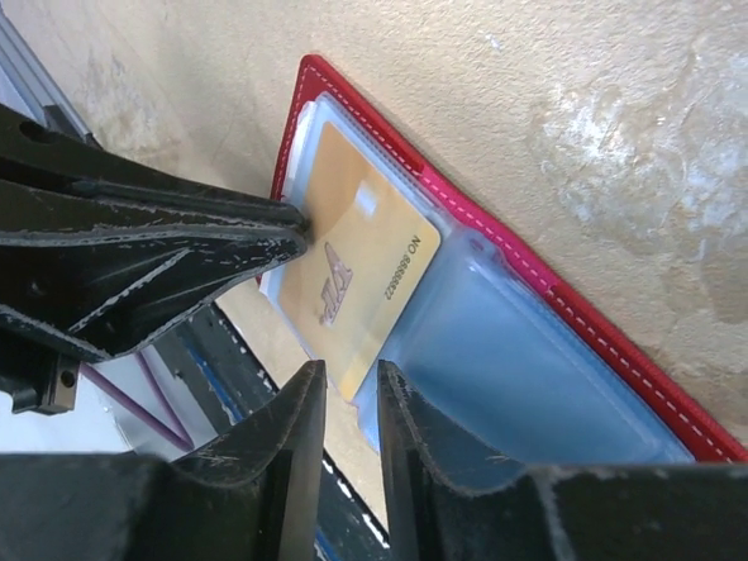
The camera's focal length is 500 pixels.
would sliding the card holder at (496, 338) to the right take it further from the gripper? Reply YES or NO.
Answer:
YES
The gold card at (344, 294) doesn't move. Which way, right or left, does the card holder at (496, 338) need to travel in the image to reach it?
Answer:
left
